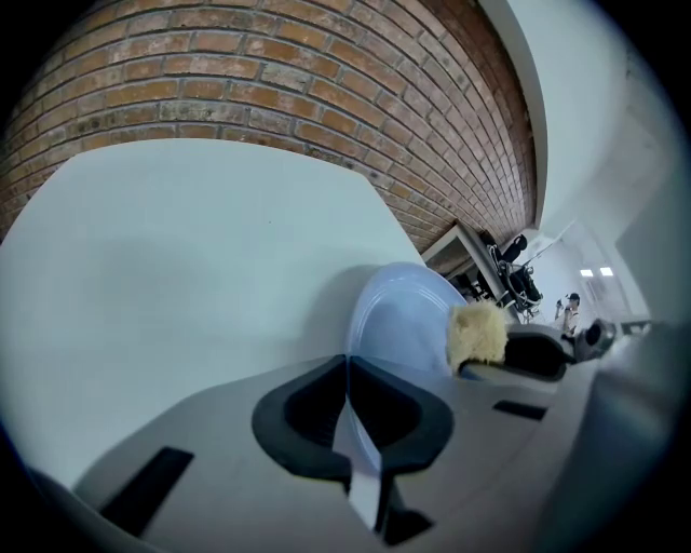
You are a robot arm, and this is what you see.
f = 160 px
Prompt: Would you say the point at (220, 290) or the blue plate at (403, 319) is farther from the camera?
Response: the blue plate at (403, 319)

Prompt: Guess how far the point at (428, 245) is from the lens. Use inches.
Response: about 46 in

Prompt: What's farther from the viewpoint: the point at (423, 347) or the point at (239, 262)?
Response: the point at (423, 347)

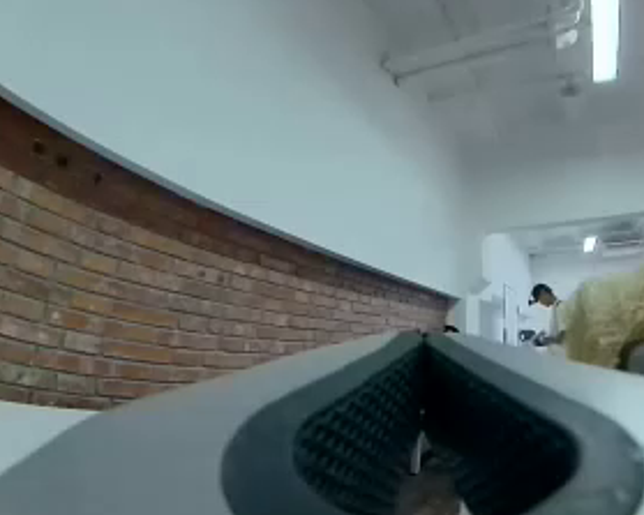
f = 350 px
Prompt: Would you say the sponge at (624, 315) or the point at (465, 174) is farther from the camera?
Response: the point at (465, 174)

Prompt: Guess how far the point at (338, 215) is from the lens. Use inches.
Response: about 71 in

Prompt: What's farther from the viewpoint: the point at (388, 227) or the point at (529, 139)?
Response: the point at (529, 139)

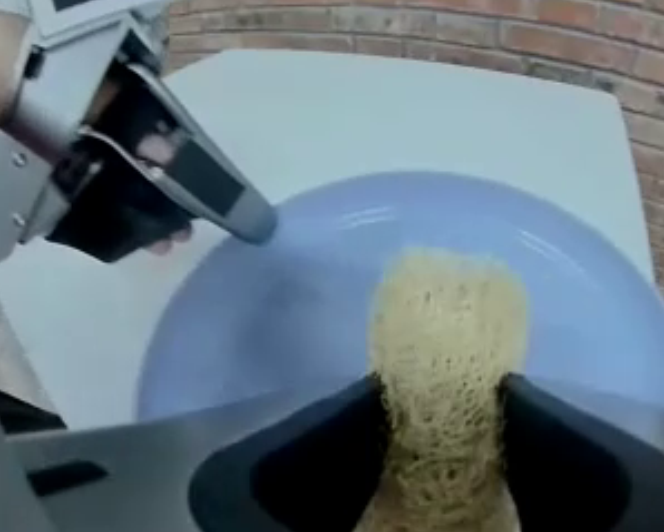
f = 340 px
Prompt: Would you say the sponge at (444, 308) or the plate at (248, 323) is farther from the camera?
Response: the plate

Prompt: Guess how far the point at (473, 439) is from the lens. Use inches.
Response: about 3 in

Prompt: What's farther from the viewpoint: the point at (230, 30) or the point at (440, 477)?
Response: the point at (230, 30)

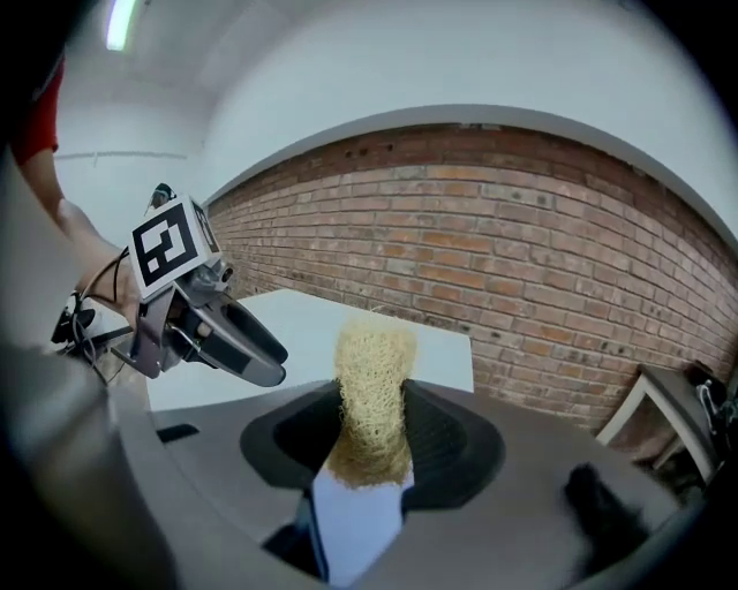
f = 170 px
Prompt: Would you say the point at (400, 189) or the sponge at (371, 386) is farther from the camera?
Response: the point at (400, 189)

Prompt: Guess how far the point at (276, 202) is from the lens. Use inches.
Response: about 36 in

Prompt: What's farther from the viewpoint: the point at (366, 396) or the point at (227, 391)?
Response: the point at (227, 391)

